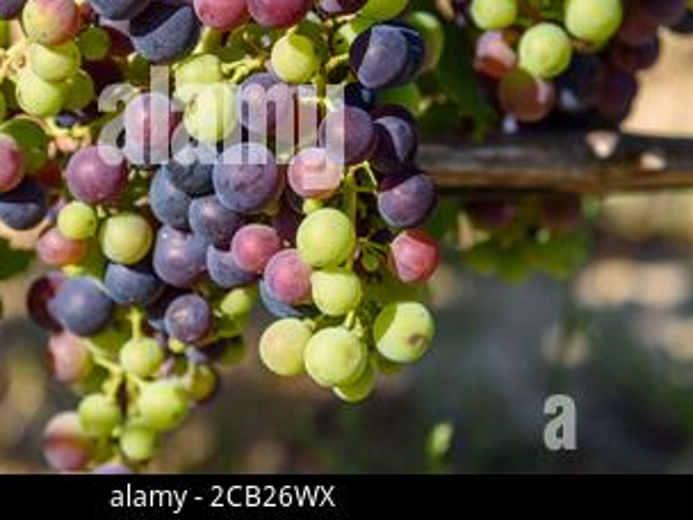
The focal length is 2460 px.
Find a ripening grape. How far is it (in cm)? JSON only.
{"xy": [404, 331], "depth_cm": 50.9}
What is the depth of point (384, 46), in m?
0.497
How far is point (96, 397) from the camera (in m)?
0.596
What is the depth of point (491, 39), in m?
0.600
